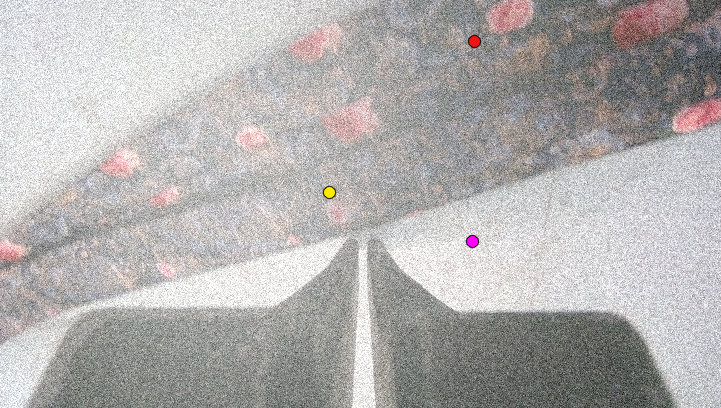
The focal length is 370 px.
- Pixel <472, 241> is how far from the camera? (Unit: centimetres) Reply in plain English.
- The camera is separated from pixel <472, 241> by 14.5 centimeters.
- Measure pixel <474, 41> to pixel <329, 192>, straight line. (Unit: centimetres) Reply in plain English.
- Measured in 3D, the distance from pixel <474, 41> to pixel <329, 192> is 6.6 centimeters.
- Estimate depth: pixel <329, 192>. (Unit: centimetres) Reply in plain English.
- The camera depth at pixel <329, 192> is 13.0 centimeters.
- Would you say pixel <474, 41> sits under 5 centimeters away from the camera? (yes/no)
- No.
